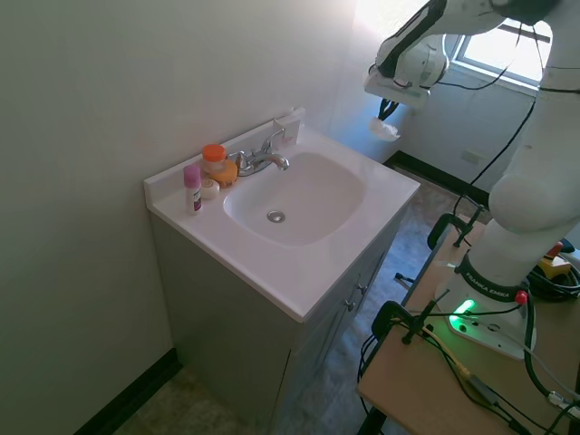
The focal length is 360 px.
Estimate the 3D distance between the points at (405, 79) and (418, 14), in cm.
16.8
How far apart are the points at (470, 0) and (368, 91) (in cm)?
44.0
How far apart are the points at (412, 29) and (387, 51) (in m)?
0.093
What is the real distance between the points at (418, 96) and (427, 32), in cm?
33.3
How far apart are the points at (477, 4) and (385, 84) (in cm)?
41.3
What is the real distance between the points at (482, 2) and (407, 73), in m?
0.250
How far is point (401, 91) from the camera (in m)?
1.082
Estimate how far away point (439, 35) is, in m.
0.901
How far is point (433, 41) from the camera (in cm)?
89.5
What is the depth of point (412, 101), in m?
1.101
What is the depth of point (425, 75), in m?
0.905
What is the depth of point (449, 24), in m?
0.730
